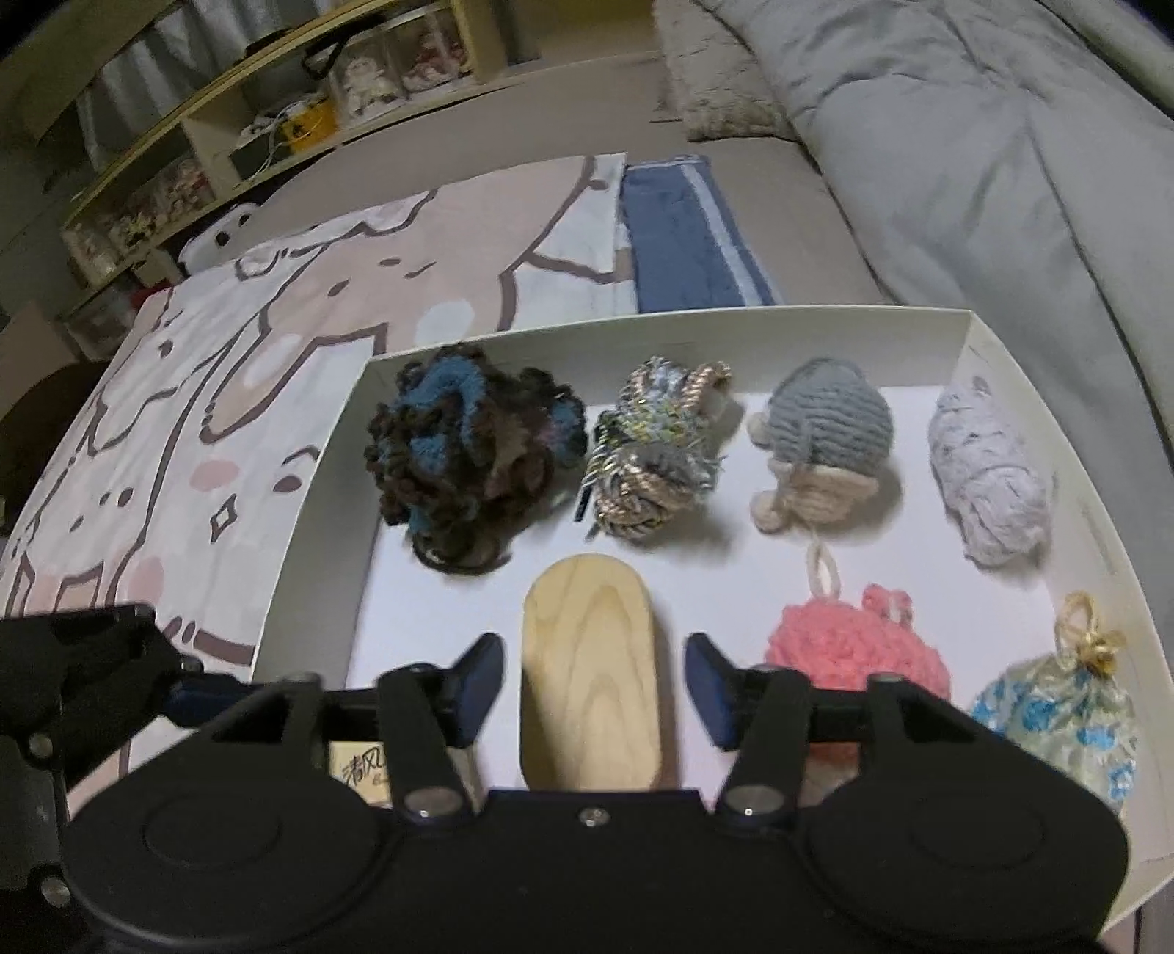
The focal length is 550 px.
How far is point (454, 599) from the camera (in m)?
0.217
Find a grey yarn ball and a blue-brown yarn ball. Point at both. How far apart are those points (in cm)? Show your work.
Grey yarn ball: pixel (830, 434), depth ≈ 18.4 cm
Blue-brown yarn ball: pixel (470, 456), depth ≈ 20.0 cm
Offset across the image ≈ 13.2 cm
Depth offset = 20.0 - 18.4 = 1.6 cm
Straight-line distance = √(offset across the image² + depth offset²) = √(13.2² + 1.6²) = 13.3 cm
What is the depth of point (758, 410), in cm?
25.1
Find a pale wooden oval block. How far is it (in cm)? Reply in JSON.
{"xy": [591, 690], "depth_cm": 16.2}
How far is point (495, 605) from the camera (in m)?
0.213
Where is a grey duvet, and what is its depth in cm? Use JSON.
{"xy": [991, 147], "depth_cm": 21.6}
